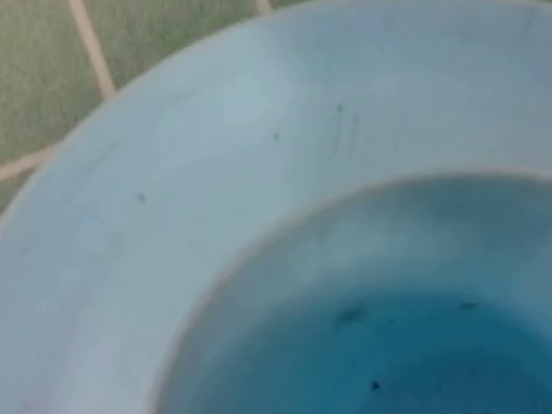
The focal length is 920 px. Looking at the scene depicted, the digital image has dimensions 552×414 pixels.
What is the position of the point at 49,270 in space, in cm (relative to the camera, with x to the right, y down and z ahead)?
(-4.6, 1.3, 18.9)

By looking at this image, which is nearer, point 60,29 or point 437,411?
point 437,411

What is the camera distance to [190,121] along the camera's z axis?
0.625 feet

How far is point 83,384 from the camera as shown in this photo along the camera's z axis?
188mm

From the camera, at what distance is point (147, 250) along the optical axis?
0.19 metres

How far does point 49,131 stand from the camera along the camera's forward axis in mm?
206

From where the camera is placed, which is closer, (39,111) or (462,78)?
(462,78)

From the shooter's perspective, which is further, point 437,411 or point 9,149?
point 9,149

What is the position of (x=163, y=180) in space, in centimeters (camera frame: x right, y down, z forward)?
(-2.3, -0.6, 19.3)

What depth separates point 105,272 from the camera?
192 millimetres

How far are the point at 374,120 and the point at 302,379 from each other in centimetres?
5.4

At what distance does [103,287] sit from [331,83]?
0.06 m

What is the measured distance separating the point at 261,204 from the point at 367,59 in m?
0.04

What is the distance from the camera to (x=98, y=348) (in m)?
0.19

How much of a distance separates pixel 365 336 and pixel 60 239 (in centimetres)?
6.5

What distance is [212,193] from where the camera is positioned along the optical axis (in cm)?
19.2

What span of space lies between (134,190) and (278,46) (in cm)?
4.2

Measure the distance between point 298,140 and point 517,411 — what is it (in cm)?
6.9

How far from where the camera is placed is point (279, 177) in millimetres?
190

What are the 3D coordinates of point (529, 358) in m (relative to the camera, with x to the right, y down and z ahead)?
(0.049, 0.029, 0.178)

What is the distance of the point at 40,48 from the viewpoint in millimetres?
211
